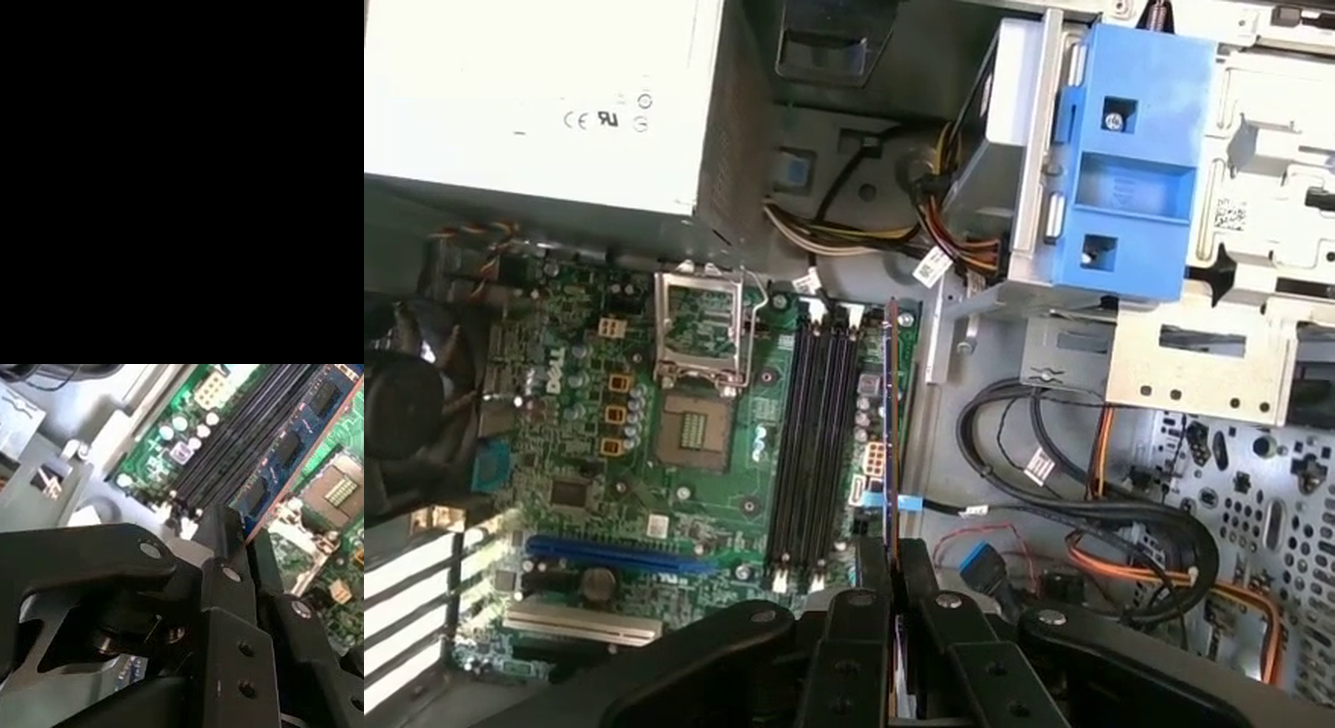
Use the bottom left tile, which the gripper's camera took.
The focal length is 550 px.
Could you estimate how far pixel (256, 659) is from the camera?
3.5 in
Distance of the ram at (305, 430) from the lens?
5.5 in
Depth of pixel (8, 450) from the viewer?
11.5 in
What is the distance between the camera and pixel (23, 450)?
12.2 in
Is the distance from the camera to pixel (201, 699) greater than the distance to pixel (105, 510)? Answer yes or no.
no
I'm wondering how far the ram at (305, 430) is from pixel (256, 659).
2.9 in
distance camera pixel (177, 448)
12.8 in
